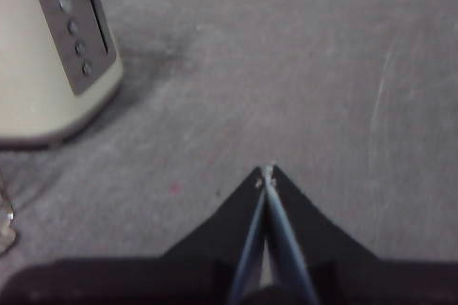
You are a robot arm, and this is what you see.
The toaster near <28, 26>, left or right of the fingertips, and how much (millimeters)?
187 millimeters left
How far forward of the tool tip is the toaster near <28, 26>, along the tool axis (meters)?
0.228 meters
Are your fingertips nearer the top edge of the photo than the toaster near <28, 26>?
no
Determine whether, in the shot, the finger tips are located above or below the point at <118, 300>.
above
